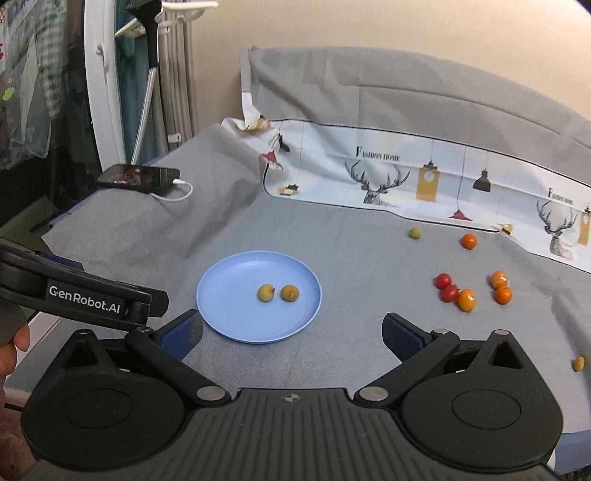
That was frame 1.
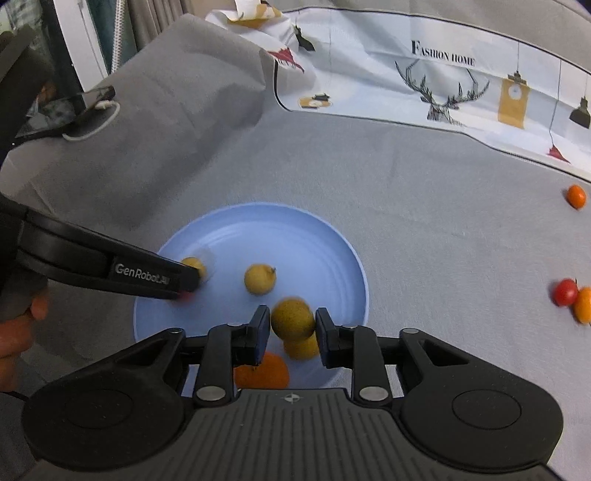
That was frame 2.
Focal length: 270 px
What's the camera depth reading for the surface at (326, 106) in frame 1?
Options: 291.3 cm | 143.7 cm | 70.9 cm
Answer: 70.9 cm
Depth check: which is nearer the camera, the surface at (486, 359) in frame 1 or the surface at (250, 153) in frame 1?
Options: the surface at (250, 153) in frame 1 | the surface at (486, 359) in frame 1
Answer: the surface at (486, 359) in frame 1
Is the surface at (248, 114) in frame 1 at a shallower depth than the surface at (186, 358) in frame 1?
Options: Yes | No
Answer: No
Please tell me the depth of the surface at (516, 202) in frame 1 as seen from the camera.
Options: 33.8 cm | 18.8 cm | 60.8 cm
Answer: 60.8 cm
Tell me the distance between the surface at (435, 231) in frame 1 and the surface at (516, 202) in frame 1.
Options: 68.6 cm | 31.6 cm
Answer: 31.6 cm
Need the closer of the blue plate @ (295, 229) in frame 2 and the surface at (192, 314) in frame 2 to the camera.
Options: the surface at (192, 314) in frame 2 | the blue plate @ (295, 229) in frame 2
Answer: the surface at (192, 314) in frame 2
